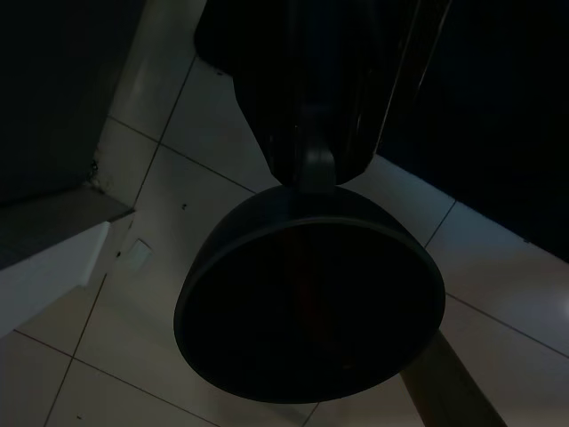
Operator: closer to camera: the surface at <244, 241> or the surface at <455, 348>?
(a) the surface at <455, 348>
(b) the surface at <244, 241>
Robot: b
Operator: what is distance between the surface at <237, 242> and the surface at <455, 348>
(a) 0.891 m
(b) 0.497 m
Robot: b
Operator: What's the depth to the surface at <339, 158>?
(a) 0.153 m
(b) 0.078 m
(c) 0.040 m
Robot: b
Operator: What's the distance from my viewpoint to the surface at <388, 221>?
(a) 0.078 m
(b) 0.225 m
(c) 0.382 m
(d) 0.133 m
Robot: a
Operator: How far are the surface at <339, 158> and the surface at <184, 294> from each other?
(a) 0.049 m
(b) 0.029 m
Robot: a
